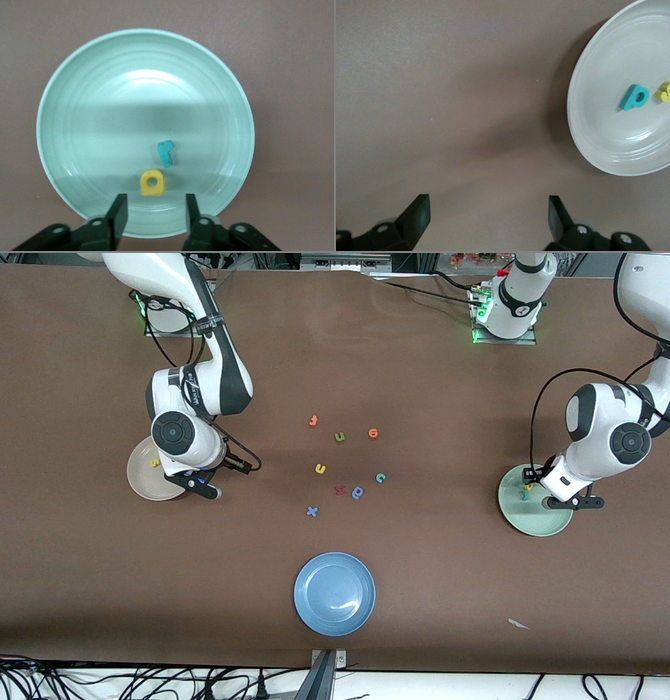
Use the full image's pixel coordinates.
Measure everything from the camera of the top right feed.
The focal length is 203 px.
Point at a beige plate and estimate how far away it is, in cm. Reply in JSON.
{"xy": [617, 141], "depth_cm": 25.4}
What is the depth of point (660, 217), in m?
0.311
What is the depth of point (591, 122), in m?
0.240
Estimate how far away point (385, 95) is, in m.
0.212
